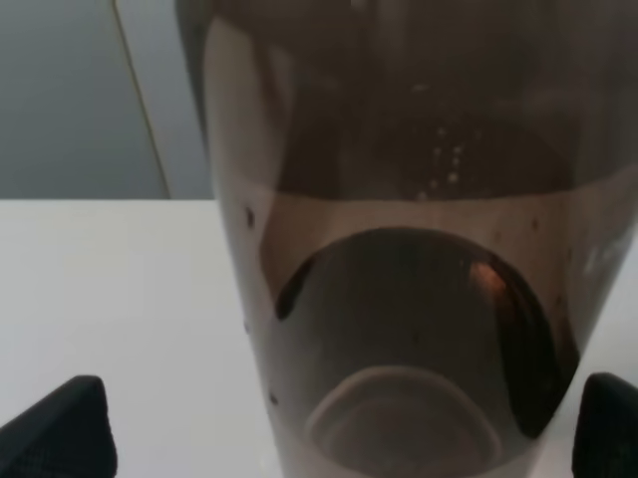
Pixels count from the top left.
distance from camera to the spot at (623, 432)	4 inches.
camera depth of the spot at (71, 445)	4 inches.
depth reading for the spot at (582, 443)	4 inches.
